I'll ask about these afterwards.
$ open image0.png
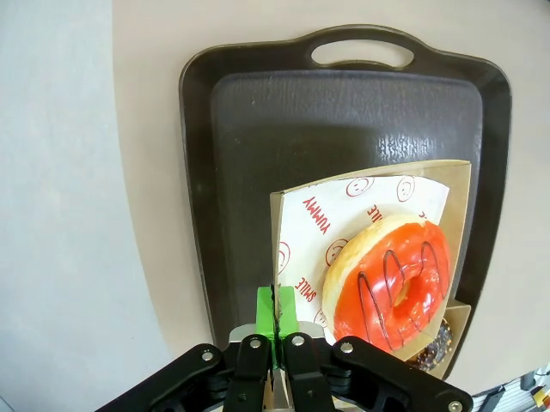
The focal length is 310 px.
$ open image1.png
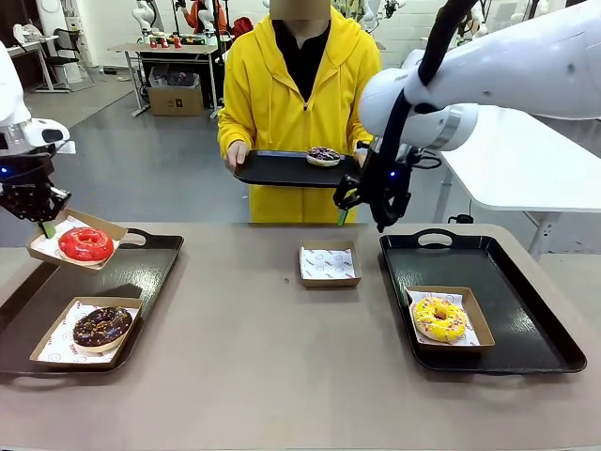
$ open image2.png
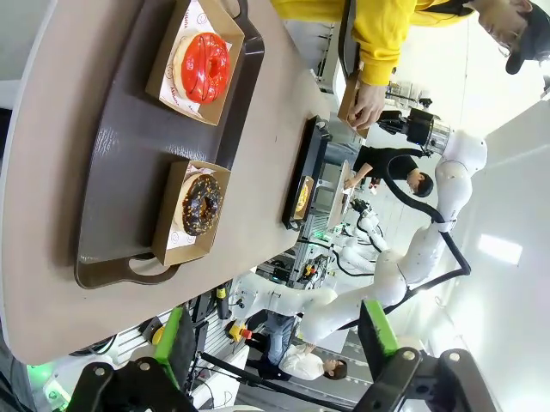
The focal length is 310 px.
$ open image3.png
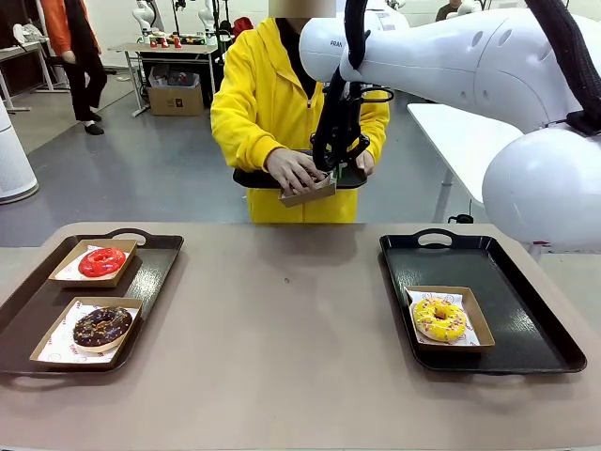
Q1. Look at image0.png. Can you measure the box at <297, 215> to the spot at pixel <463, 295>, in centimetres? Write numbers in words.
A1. Twenty-seven centimetres.

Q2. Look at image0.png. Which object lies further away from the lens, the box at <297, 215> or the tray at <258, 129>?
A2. The tray.

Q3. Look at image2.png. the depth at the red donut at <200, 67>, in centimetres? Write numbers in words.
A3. Thirty-three centimetres.

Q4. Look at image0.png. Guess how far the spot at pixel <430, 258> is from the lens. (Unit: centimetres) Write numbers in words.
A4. Seventeen centimetres.

